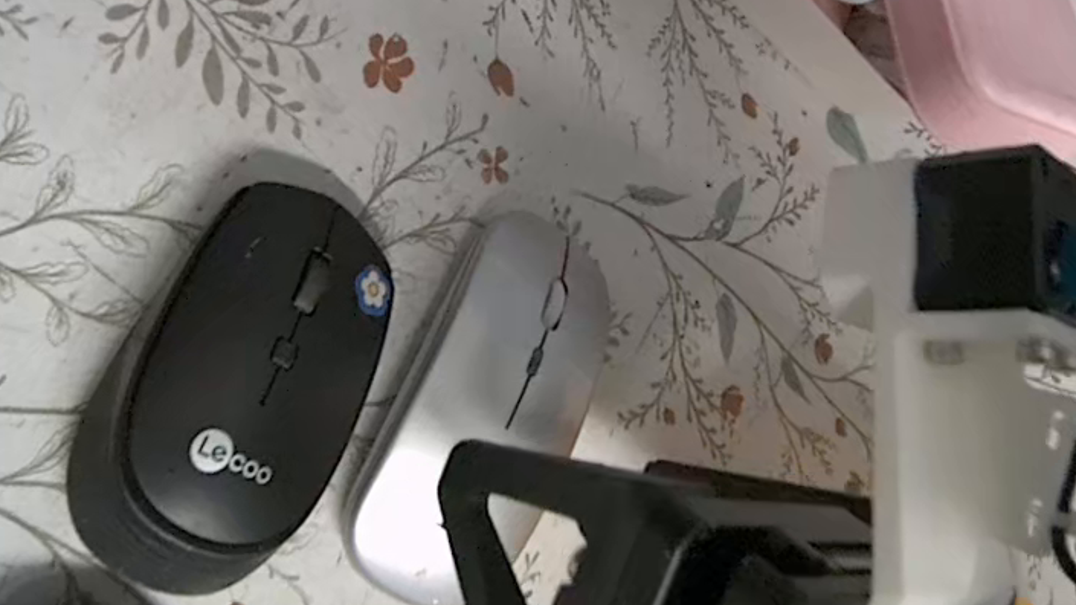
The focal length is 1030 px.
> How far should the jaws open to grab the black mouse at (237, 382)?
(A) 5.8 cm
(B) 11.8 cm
A
